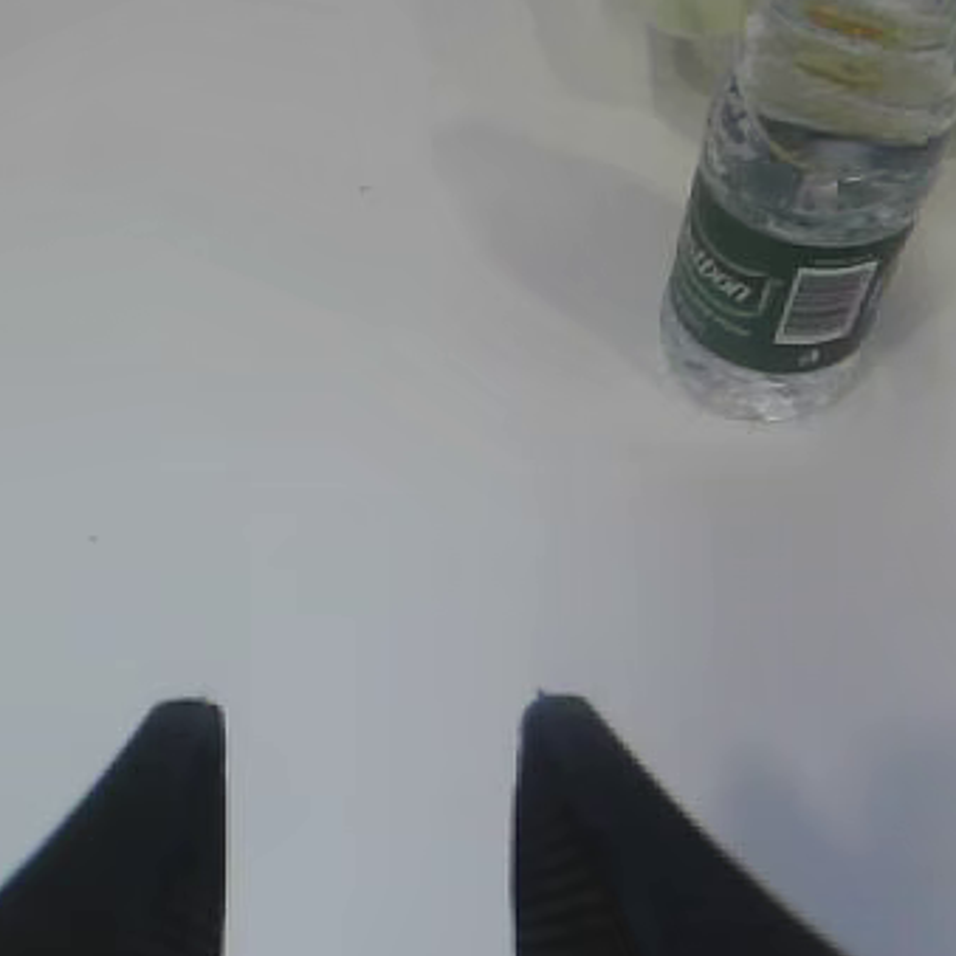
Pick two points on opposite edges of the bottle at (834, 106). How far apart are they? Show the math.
True size ≈ 5.4 cm
Endpoints: (733, 67), (943, 149)
Size in the image = √((943 - 733)² + (149 - 67)²) = 225 px
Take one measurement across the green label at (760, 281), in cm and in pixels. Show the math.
True size ≈ 5.3 cm
Endpoints: (677, 260), (871, 309)
Size in the image = √((871 - 677)² + (309 - 260)²) = 200 px
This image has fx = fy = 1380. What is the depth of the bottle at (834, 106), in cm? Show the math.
Distance = focal length · true size / size in the image = 1380 · 5.4 / 225 = 33.1 cm
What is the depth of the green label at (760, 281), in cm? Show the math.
Distance = focal length · true size / size in the image = 1380 · 5.3 / 200 = 36.6 cm
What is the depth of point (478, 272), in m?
0.454
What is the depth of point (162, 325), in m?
0.447
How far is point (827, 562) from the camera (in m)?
0.388
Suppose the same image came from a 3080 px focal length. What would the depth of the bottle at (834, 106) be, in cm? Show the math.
Distance = focal length · true size / size in the image = 3080 · 5.4 / 225 = 73.9 cm
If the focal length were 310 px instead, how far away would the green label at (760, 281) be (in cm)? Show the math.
Distance = focal length · true size / size in the image = 310 · 5.3 / 200 = 8.2 cm
